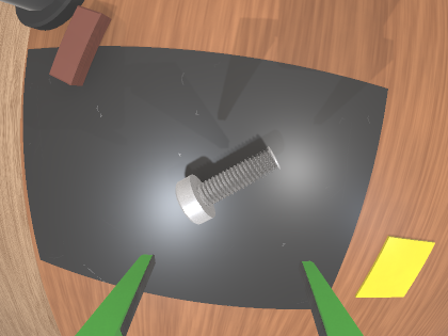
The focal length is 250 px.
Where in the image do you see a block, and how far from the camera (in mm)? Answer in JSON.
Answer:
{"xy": [79, 46], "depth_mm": 167}

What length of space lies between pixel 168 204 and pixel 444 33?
33.3 cm

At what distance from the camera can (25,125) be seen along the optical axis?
20.8cm

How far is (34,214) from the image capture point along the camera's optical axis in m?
0.236

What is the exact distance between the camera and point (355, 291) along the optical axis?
250 millimetres

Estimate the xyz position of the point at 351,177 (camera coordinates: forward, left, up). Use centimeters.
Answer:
(21.2, -11.6, -1.0)

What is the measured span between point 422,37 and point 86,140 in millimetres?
339

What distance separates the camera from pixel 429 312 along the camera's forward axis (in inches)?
10.60

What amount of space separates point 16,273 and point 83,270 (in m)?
2.034

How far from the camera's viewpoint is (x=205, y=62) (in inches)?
7.48

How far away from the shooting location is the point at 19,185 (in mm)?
1215

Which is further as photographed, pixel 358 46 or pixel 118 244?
pixel 118 244

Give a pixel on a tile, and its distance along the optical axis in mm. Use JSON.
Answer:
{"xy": [395, 268], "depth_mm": 237}

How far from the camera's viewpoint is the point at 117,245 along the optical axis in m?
0.239

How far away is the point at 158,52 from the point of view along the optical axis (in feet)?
0.619

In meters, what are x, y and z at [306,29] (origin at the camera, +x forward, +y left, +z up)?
(0.180, -0.068, 0.113)

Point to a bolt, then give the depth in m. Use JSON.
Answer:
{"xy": [220, 186], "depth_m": 0.188}

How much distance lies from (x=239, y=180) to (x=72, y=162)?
162 millimetres

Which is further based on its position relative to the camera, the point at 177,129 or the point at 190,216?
the point at 177,129
